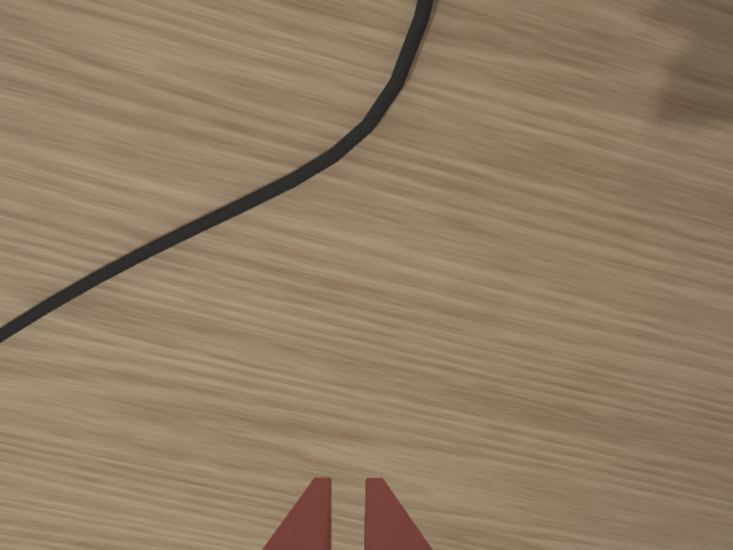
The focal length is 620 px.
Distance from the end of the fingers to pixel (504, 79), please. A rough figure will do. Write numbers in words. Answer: twelve centimetres
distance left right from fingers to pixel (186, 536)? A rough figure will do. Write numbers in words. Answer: seven centimetres left
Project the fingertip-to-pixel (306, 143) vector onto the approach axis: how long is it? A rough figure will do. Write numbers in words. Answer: eleven centimetres
